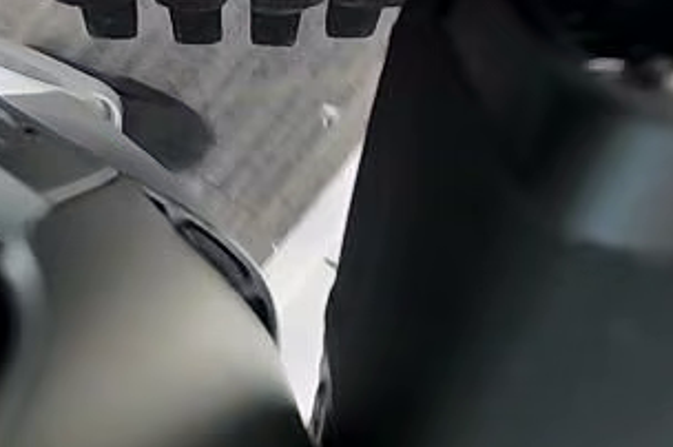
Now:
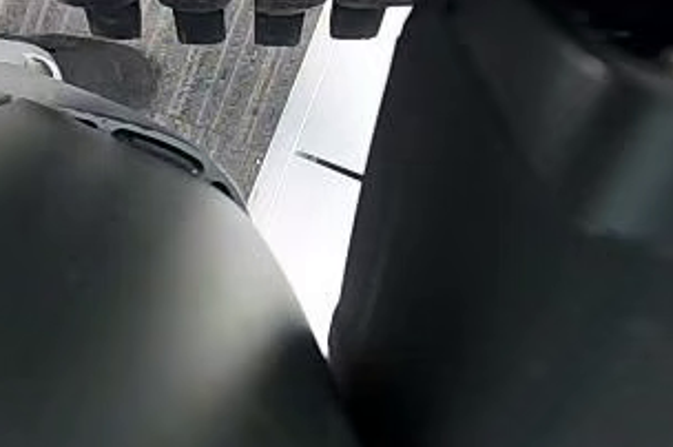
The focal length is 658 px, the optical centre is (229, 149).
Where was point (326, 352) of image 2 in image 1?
on the gripper
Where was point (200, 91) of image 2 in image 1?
[244, 173]
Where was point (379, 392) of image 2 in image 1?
on the gripper
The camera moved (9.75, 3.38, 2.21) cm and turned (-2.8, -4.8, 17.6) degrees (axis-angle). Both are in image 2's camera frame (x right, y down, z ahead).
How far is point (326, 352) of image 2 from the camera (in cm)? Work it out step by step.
Same point in image 1: it moves with the camera, so can't triangulate
Depth by eye ≈ 8.0 cm
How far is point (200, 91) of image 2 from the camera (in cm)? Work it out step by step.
Same point in image 1: (244, 173)
Lens distortion: small
With the camera's turn undone = (244, 173) rotated by (2.8, 4.8, -17.6) degrees = (300, 127)
Disparity in x = 300 − 200 = 100 px
Pixels from centre = 300 − 229 = 71 px
Depth = (focal length × move right − pixels from centre × move ahead) / disparity = (658 × 9.75 − 71 × 2.21) / 100 = (6415.5 − 156.91) / 100 = 6258.59 / 100 = 62.6 cm
